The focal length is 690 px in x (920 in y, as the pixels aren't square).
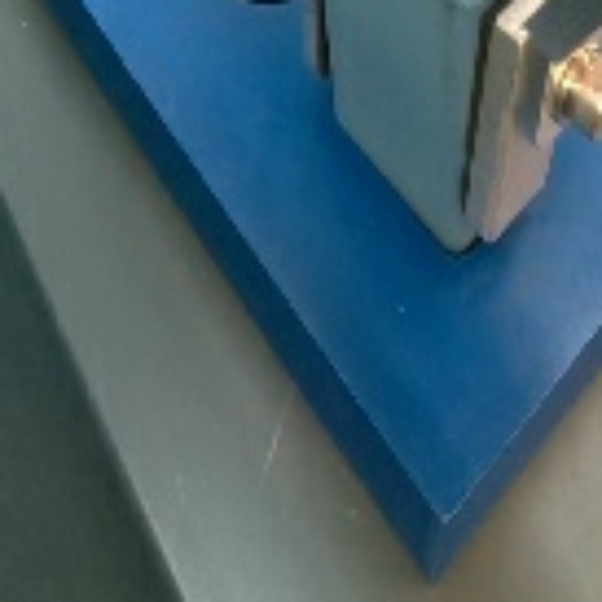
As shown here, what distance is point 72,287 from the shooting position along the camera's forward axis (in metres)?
0.21

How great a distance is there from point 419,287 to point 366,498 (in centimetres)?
5.4

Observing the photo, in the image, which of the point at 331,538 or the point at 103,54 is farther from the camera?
the point at 103,54

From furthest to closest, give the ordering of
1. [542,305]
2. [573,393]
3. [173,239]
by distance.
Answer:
[173,239], [573,393], [542,305]

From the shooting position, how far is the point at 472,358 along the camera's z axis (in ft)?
0.44

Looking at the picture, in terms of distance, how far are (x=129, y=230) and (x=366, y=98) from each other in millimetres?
100

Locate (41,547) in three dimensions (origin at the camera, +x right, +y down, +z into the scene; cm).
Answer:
(-6.5, 4.6, 18.4)

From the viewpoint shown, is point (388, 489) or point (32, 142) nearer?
point (388, 489)

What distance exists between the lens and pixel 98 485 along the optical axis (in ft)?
0.62

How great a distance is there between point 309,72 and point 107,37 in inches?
2.08

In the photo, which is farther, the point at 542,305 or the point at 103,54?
the point at 103,54

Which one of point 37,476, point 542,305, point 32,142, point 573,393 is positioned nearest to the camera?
point 542,305

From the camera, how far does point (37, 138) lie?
0.23 m

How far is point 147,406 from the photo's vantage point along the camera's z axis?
19.4cm

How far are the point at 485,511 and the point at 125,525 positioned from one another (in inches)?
3.58

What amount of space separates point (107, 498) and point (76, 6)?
0.10 meters

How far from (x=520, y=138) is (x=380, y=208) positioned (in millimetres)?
40

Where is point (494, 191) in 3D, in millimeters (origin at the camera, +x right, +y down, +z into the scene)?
(35, -15, 122)

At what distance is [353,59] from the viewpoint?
0.14m

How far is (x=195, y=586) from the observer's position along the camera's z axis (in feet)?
0.57

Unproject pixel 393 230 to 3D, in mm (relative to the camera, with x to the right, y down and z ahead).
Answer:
(20, -11, 147)

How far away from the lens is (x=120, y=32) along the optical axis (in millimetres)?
177

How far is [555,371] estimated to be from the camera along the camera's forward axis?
13.2 centimetres
